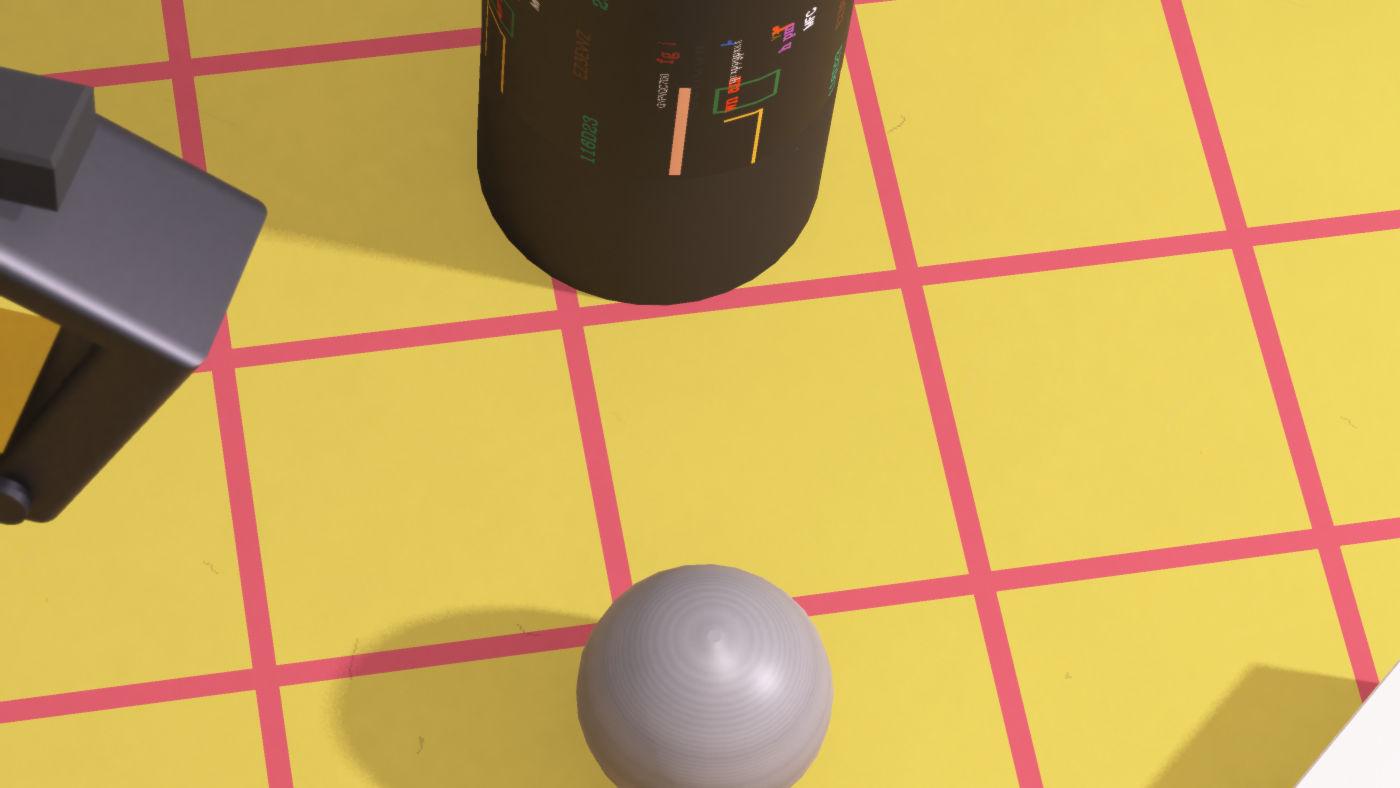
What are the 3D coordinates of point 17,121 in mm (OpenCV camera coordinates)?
(-54, -22, 305)

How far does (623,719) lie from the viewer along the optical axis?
57.9 cm

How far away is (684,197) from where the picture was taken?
24.48 inches

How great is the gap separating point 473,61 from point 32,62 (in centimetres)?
7.6

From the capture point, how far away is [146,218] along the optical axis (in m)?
0.315

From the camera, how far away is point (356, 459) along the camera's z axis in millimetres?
633

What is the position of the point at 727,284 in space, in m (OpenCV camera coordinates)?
(0.005, -0.019, 0.651)

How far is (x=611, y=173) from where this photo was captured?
24.30 inches

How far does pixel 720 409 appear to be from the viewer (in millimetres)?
642

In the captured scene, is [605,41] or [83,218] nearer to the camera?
[83,218]

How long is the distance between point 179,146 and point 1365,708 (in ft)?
0.730

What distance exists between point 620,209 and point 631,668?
86 millimetres

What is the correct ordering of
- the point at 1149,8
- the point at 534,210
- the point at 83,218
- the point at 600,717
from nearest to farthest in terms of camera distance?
the point at 83,218 → the point at 600,717 → the point at 534,210 → the point at 1149,8

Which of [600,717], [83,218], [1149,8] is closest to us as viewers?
[83,218]

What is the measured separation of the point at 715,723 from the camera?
57.5cm

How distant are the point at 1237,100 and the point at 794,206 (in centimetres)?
8.9

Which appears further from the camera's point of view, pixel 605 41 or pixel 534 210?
pixel 534 210

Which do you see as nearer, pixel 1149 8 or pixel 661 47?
pixel 661 47

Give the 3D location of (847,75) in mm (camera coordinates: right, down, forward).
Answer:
(26, -56, 677)

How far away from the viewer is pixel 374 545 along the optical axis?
24.62 inches

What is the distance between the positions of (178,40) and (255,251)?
4.5 cm

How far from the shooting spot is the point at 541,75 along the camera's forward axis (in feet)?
1.983

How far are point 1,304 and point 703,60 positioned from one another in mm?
135
